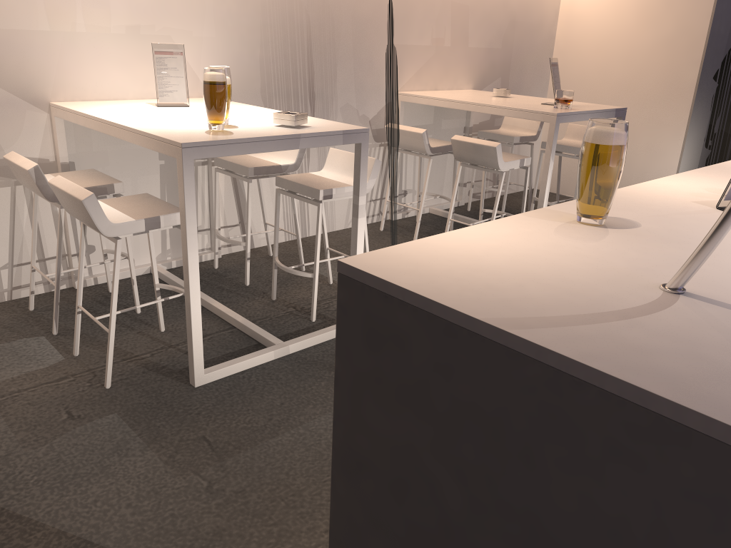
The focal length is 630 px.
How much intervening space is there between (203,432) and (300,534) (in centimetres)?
69

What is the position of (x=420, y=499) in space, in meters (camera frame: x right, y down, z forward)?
(0.10, 0.43, 1.20)

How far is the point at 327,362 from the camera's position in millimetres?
3109

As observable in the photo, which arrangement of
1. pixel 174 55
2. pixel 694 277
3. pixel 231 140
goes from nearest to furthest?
pixel 694 277 → pixel 231 140 → pixel 174 55

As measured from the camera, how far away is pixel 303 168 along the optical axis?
479 centimetres

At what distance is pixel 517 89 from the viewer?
6.34 meters

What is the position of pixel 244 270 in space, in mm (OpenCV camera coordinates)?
(-813, -26, 4255)

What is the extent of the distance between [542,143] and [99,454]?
4238 mm

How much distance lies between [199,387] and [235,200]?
1922 mm

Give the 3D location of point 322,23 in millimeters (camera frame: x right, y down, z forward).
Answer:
(-309, -1793, 4523)

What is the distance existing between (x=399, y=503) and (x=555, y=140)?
354cm

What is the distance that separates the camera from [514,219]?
1.58 meters

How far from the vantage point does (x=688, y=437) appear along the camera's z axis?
0.79 meters

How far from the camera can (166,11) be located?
12.3 ft

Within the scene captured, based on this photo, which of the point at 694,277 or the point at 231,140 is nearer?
the point at 694,277

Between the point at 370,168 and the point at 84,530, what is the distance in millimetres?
2258

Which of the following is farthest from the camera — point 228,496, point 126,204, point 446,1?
point 446,1

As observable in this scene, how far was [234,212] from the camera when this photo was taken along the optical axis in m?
4.48

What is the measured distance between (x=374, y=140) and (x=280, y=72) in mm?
1087

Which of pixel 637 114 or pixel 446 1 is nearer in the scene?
pixel 446 1

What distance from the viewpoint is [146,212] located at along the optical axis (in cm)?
275

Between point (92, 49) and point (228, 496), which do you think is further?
point (92, 49)

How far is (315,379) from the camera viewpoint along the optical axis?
2956 mm
